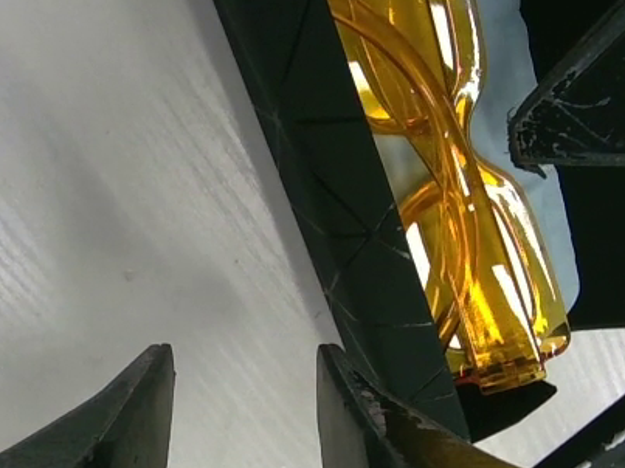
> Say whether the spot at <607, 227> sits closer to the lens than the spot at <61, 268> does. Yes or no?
no
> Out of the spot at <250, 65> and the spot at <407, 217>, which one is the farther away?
the spot at <407, 217>
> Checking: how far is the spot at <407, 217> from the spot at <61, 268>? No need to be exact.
99 millimetres
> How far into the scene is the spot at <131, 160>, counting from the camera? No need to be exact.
161 millimetres
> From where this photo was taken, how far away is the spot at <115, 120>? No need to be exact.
158 millimetres
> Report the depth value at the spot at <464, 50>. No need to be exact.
175 millimetres
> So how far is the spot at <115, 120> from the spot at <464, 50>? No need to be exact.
97 millimetres
